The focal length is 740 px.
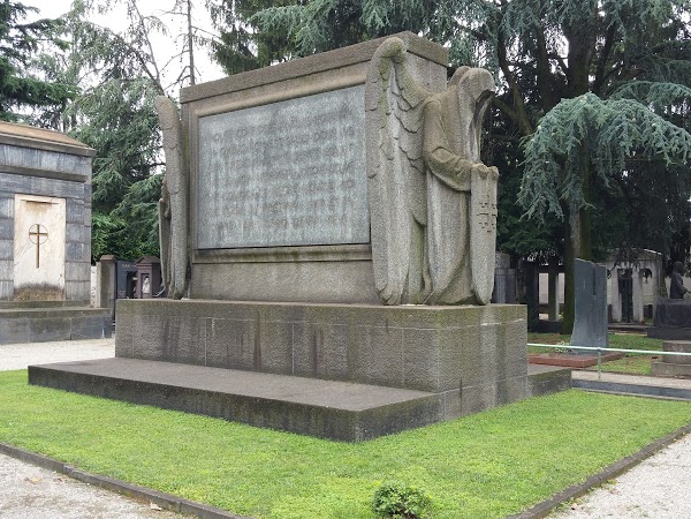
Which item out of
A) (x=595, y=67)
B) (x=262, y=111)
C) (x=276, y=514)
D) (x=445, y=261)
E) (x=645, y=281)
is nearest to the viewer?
(x=276, y=514)

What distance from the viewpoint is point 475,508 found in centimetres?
472

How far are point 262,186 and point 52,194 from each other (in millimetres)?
12529

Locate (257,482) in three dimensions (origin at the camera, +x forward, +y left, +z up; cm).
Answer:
(536, 63, -160)

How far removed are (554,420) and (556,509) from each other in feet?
9.30

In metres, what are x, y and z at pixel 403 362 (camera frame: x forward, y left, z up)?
(7.67, -0.60, -1.06)

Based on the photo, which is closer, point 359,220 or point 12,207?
point 359,220

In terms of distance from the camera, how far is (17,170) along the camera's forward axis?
1957 cm

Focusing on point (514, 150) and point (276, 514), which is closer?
point (276, 514)

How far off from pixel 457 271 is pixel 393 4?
1187cm

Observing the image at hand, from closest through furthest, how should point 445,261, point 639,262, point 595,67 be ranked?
point 445,261 < point 595,67 < point 639,262

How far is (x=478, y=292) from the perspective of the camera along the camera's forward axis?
821cm

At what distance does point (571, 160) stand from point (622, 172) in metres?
2.79

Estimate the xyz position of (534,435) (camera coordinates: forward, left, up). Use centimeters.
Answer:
(688, -176, -163)

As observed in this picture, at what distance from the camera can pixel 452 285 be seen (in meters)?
8.27

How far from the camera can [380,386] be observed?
7799 mm

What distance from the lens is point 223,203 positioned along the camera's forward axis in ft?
34.5

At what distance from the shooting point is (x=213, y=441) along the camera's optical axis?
21.9 ft

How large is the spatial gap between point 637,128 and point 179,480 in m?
13.8

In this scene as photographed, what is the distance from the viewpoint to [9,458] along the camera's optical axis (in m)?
6.58

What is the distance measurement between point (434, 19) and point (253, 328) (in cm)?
1200

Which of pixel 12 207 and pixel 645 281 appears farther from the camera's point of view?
pixel 645 281

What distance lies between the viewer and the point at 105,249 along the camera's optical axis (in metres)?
30.8
